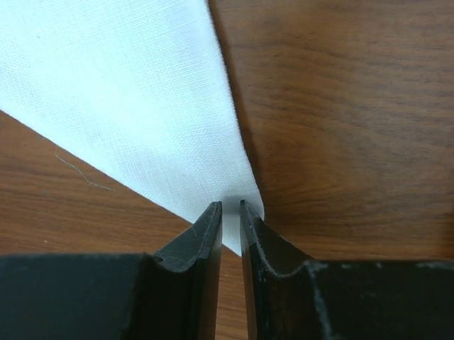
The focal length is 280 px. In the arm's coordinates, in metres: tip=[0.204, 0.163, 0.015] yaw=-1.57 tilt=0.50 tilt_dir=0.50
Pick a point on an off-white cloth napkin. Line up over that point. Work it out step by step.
Off-white cloth napkin: at (118, 81)
Going straight down, the gripper lands at: (230, 206)
Gap right in the picture ≈ -0.054 m
Gap up in the picture ≈ 0.064 m
Picture right, in the arm's axes = (cos(yaw), sin(yaw)) = (cos(-1.57), sin(-1.57)) = (0.001, -1.000)
Picture up, in the arm's axes = (-sin(yaw), cos(yaw)) = (1.000, 0.001)
Move = gap right × picture right + gap up × picture up = -0.054 × (0.001, -1.000) + 0.064 × (1.000, 0.001) = (0.064, 0.054) m
New position = tip + move = (0.204, 0.163) + (0.064, 0.054) = (0.268, 0.217) m
Length of the move = √(0.064² + 0.054²) = 0.084 m
Already lined up (within 0.02 m)? 0.084 ≥ 0.02, so no
